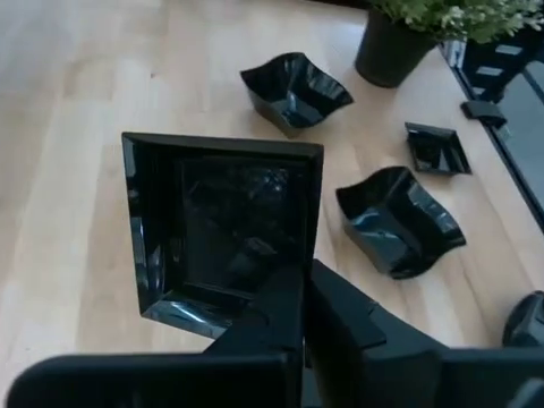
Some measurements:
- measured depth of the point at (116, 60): 36.3 centimetres
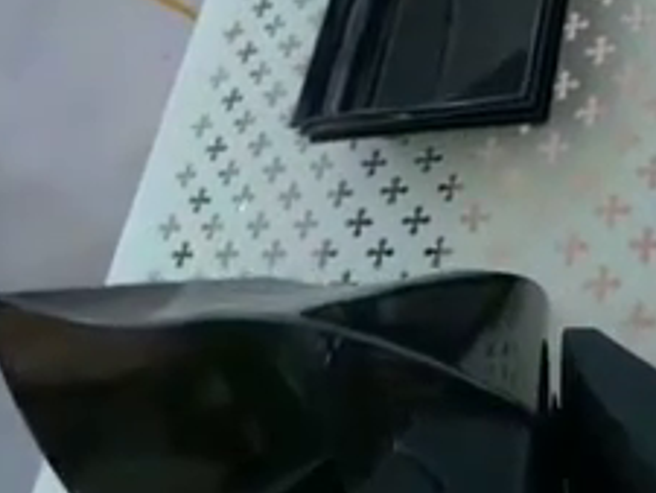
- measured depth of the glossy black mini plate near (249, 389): 10.0 centimetres
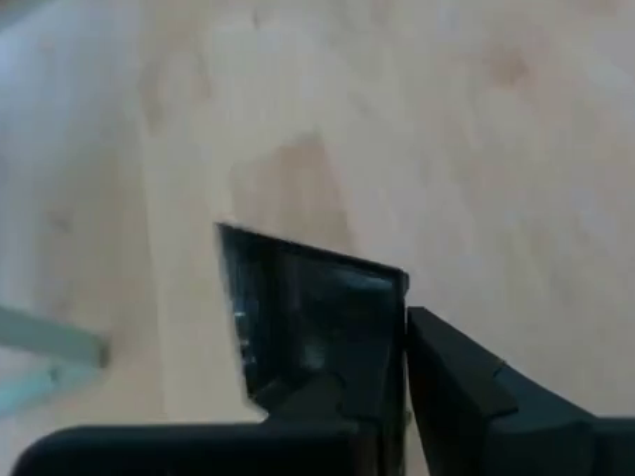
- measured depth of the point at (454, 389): 6.8 centimetres
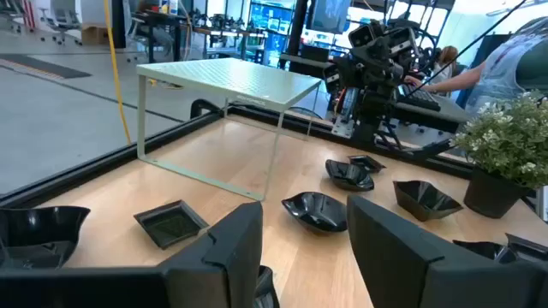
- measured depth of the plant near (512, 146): 42.1 centimetres
